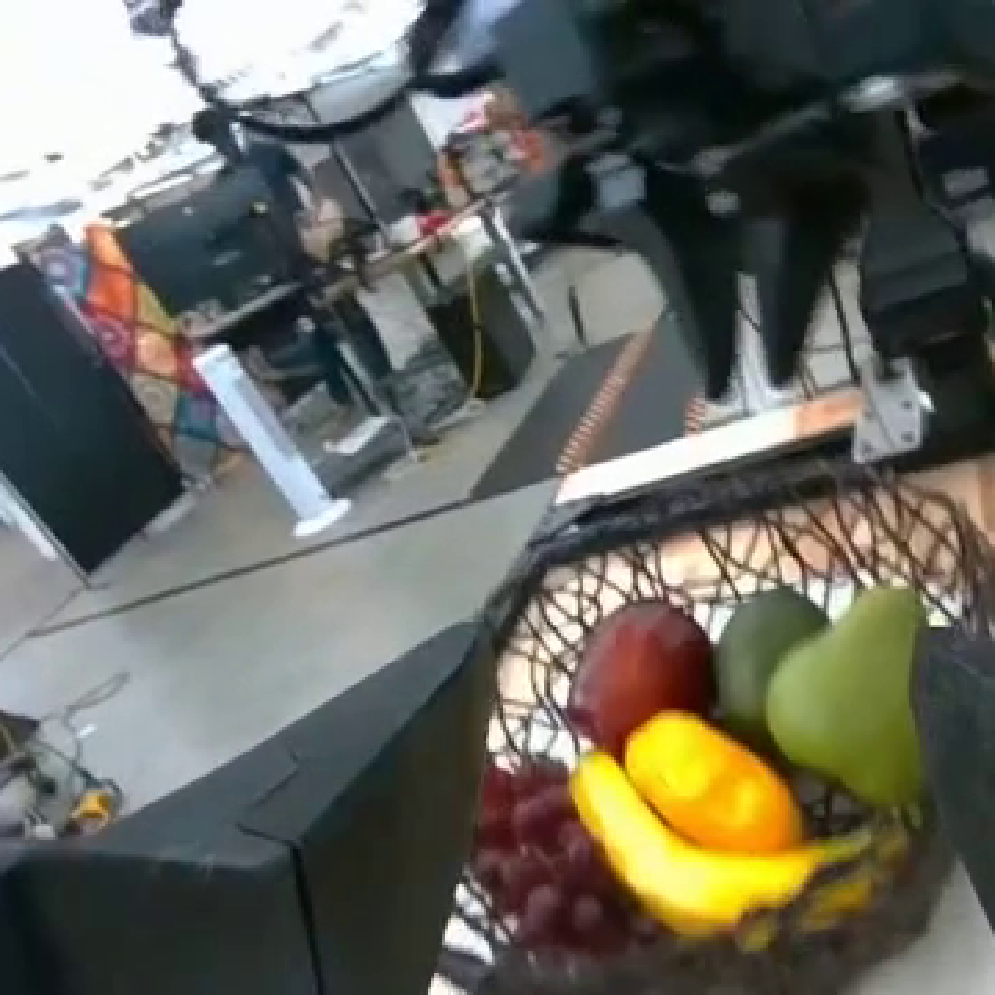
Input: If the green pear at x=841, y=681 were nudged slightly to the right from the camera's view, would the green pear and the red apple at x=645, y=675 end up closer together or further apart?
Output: further apart
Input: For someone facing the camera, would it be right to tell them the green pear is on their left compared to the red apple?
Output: yes
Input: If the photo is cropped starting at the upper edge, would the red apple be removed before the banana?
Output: yes
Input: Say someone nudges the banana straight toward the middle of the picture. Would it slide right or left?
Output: left
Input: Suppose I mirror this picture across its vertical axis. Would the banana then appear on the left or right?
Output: left
